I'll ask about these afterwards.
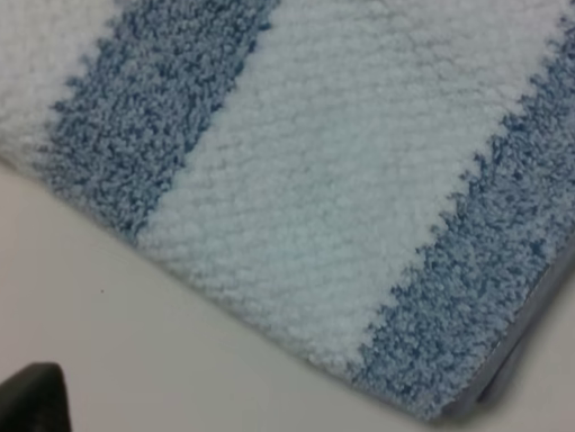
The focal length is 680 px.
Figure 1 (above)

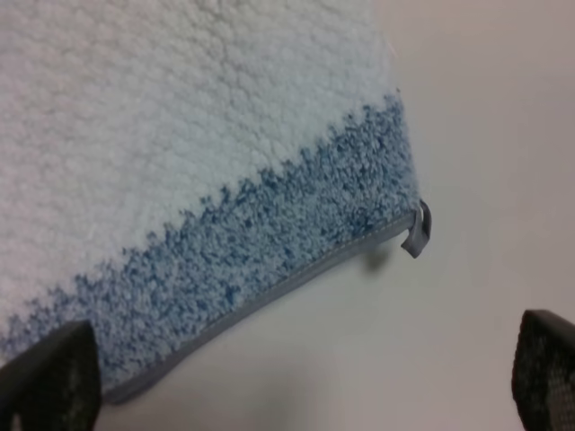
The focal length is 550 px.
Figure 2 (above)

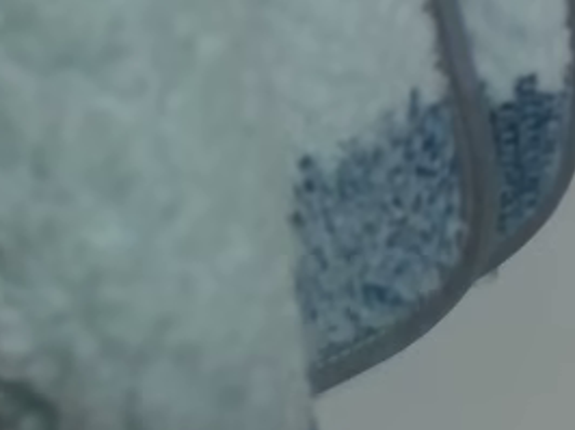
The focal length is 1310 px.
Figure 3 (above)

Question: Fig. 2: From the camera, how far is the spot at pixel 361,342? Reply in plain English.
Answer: Estimated at 10.8 inches.

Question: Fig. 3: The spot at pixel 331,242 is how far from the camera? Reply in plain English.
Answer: The depth is 8.7 inches.

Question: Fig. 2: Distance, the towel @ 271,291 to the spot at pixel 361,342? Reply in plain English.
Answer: Estimated: 3.1 inches.

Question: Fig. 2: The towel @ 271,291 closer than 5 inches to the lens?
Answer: no

